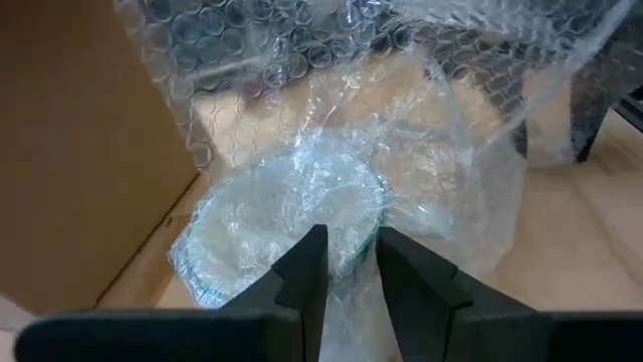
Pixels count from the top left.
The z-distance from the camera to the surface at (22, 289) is 9.0in.
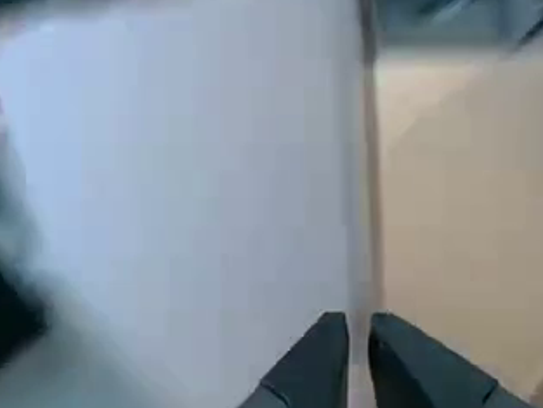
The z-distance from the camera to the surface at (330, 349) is 3.3in.
